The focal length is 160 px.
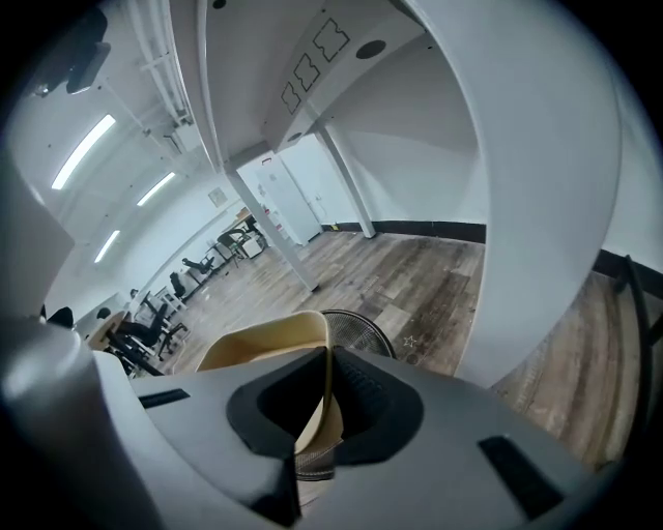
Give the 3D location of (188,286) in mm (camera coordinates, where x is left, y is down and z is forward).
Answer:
(4884, 640, 4136)

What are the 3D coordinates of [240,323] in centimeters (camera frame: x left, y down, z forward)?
(64.7, 40.1, 98.0)

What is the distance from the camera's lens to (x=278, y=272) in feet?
4.498

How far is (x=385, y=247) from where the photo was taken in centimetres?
81.5

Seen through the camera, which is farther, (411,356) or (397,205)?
(397,205)

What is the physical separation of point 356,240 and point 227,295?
170.8 centimetres

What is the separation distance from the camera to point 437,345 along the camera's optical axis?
1.106ft

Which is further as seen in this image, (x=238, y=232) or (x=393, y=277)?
(x=238, y=232)

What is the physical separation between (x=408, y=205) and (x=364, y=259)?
0.361 m

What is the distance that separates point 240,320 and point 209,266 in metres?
4.472

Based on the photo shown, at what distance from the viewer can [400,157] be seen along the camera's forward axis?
0.542 metres

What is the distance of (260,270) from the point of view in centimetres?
174.7

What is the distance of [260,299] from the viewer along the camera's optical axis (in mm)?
1113

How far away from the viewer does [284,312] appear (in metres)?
0.820

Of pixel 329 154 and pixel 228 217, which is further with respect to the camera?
pixel 228 217

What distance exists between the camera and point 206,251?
170.60 inches

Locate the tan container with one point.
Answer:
(259, 346)

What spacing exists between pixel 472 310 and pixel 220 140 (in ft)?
2.766
